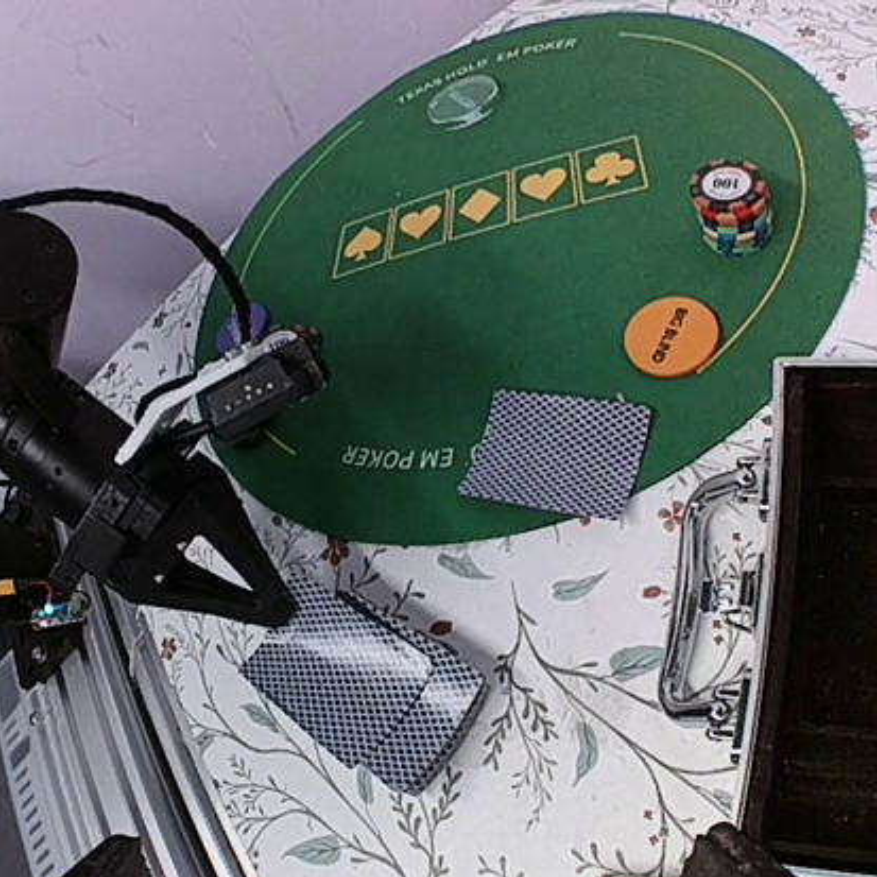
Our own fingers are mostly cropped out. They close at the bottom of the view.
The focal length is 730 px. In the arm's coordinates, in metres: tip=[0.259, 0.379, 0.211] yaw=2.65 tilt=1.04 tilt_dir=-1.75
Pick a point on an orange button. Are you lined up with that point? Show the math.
Orange button: pixel (672, 338)
Spot straight below the gripper: (658, 863)
Offset right in the picture ≈ 0.049 m
Offset up in the picture ≈ 0.236 m
Picture right, in the arm's axes = (cos(yaw), sin(yaw)) = (cos(2.65), sin(2.65)) = (-0.882, 0.472)
Picture up, in the arm's axes = (-sin(yaw), cos(yaw)) = (-0.472, -0.882)
Move = offset right * picture right + offset up * picture up = 0.049 * (-0.882, 0.472) + 0.236 * (-0.472, -0.882) = (-0.155, -0.185) m
New position = tip + move = (0.259, 0.379) + (-0.155, -0.185) = (0.104, 0.194) m
Distance to move = sqrt((-0.155)^2 + (-0.185)^2) = 0.241 m
Lined up (within 0.02 m)? 0.241 >= 0.02, so no
